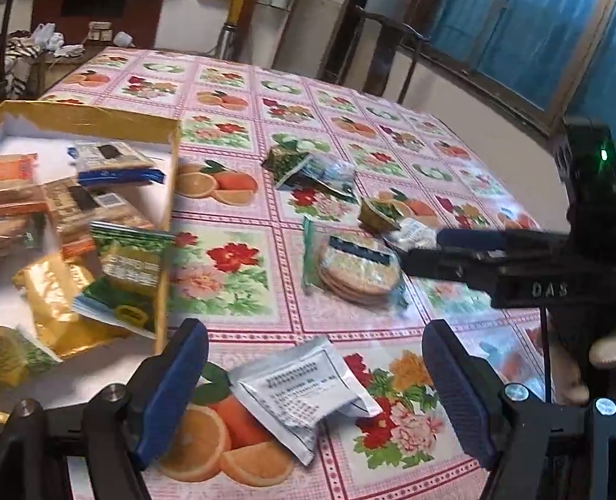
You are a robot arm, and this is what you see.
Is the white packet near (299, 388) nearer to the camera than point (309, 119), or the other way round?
the white packet near (299, 388)
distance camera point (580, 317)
15.1 centimetres
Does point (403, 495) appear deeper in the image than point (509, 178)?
no
